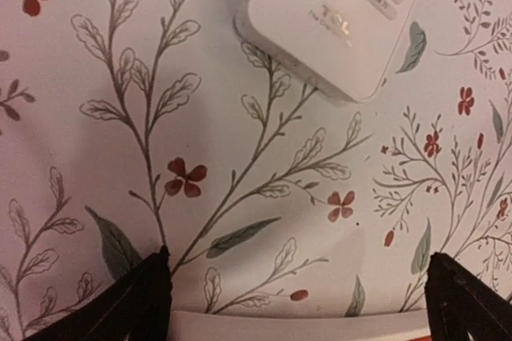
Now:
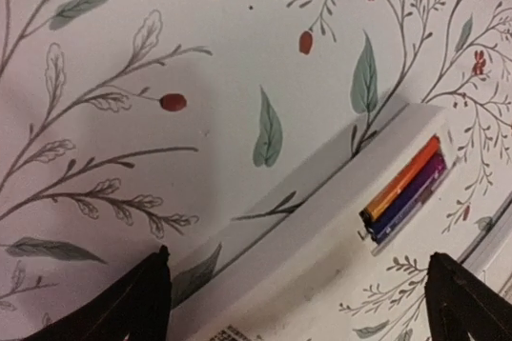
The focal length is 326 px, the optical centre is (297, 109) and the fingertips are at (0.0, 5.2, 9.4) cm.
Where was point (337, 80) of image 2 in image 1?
[404, 257]
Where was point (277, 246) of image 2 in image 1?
out of view
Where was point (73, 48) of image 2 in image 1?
[227, 269]
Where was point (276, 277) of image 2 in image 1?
out of view
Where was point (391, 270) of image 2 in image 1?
out of view
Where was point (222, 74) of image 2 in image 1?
[333, 272]
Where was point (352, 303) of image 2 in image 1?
out of view
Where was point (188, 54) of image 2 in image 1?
[312, 264]
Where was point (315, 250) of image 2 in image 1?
out of view
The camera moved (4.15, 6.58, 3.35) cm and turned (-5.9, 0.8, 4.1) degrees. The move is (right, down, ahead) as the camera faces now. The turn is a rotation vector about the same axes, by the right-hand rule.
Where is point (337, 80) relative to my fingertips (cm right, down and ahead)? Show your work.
Match in image 1: (404, 257)
Lens distortion: too large to triangulate
Depth by eye ≈ 12.0 cm
Right of the camera = (x - centre x) * depth / focal length = (337 - 297) * 12.0 / 326 = 1.5 cm
Down from the camera = (y - centre y) * depth / focal length = (80 - 109) * 12.0 / 326 = -1.1 cm
Offset = (right, down, depth) - fingertips = (1.5, -1.1, 12.0) - (0.0, 5.2, 9.4) = (1.5, -6.3, 2.6) cm
Between the fingers? no
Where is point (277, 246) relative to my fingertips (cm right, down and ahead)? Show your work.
Match in image 1: out of view, so can't triangulate
Depth by eye ≈ 10.4 cm
Right of the camera ≈ -0.7 cm
Down from the camera ≈ 4.6 cm
Offset = (right, down, depth) - fingertips = (-0.7, 4.6, 10.4) - (0.0, 5.2, 9.4) = (-0.7, -0.6, 1.0) cm
Between the fingers? maybe
